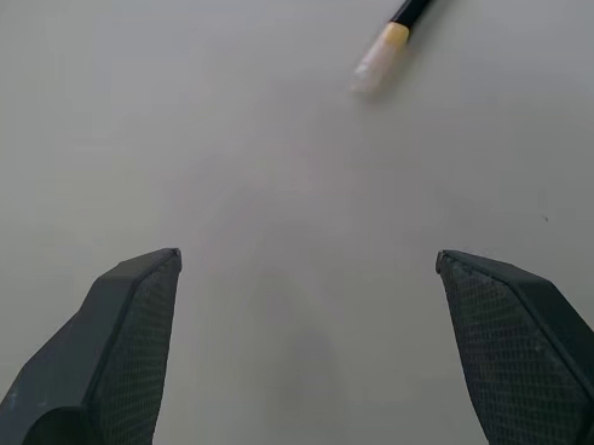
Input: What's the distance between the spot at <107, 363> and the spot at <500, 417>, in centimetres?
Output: Somewhere around 6.1 centimetres.
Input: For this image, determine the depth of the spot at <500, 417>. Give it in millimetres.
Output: It's roughly 78 millimetres from the lens.
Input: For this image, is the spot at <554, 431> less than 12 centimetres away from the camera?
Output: Yes.
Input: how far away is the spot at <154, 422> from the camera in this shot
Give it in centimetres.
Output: It's roughly 7.7 centimetres from the lens.
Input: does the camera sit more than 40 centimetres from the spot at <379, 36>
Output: No.
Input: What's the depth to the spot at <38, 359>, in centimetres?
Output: Its depth is about 6.0 centimetres.
